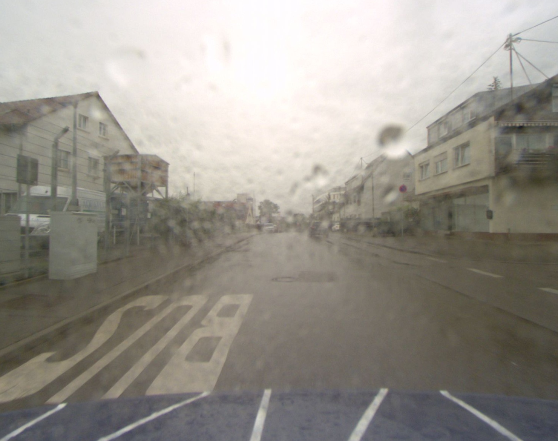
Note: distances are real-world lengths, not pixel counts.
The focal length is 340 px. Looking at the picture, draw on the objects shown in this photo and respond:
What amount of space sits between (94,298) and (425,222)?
2715 centimetres

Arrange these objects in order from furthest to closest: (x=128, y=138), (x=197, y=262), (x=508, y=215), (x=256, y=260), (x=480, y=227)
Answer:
(x=128, y=138), (x=480, y=227), (x=508, y=215), (x=256, y=260), (x=197, y=262)

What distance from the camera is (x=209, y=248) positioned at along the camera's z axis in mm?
17985

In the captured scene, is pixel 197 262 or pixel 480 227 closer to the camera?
pixel 197 262

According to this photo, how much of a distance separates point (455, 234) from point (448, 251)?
755 centimetres

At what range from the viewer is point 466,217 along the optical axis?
22357 millimetres

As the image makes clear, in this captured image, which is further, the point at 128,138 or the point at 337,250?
the point at 128,138

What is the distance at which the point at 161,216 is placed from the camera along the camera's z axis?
18.0 metres

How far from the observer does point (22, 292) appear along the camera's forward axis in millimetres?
6808

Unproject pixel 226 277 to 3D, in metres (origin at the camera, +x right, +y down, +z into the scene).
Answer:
(-1.48, 1.60, 9.55)

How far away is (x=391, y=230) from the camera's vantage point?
28649 mm

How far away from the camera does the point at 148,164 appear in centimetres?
1977

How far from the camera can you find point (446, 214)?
24576 millimetres

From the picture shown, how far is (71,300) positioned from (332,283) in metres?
5.89

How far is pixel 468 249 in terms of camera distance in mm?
16657

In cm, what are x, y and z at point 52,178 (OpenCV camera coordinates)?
(-533, -97, 789)

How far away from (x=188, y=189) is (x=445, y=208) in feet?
59.6

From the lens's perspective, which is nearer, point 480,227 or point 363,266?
point 363,266

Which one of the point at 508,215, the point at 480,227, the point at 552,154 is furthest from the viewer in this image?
the point at 480,227

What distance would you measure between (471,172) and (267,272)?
16099 mm

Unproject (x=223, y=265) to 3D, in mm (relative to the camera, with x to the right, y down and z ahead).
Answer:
(-1966, 1582, 11911)

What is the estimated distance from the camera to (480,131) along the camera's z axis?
64.8ft

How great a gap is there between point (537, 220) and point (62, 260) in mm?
21735
